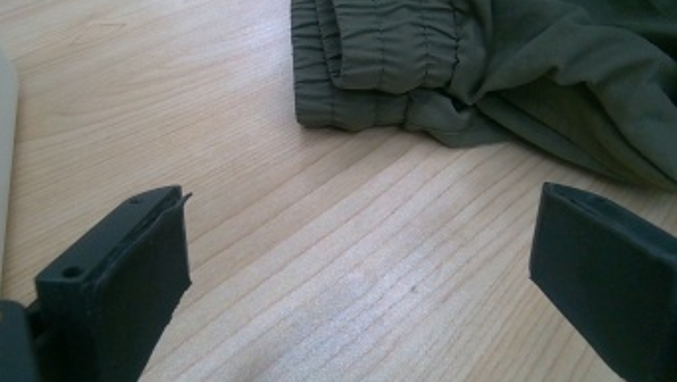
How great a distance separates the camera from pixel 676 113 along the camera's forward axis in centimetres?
16.6

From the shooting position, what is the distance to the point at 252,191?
0.575 feet

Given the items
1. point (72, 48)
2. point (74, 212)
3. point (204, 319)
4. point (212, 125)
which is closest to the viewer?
point (204, 319)

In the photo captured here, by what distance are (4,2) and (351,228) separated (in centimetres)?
26.2

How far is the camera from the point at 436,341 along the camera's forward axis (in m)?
0.143

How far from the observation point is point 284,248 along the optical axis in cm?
16.0

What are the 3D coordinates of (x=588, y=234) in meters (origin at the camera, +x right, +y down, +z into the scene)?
(0.047, 0.008, 0.083)

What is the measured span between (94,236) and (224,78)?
0.159 metres

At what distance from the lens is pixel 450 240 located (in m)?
0.165

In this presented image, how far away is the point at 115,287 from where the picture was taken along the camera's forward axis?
2.58 inches

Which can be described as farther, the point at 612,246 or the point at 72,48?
the point at 72,48

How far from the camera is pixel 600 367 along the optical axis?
0.141 metres

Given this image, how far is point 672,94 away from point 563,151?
0.143ft

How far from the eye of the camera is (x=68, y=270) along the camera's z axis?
6.2cm

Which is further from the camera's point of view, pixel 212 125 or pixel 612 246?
pixel 212 125

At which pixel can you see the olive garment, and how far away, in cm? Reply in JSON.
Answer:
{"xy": [529, 54], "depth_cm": 16.6}

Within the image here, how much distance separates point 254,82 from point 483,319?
15.0 cm

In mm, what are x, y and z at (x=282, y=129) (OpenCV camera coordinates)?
(-26, -28, 195)
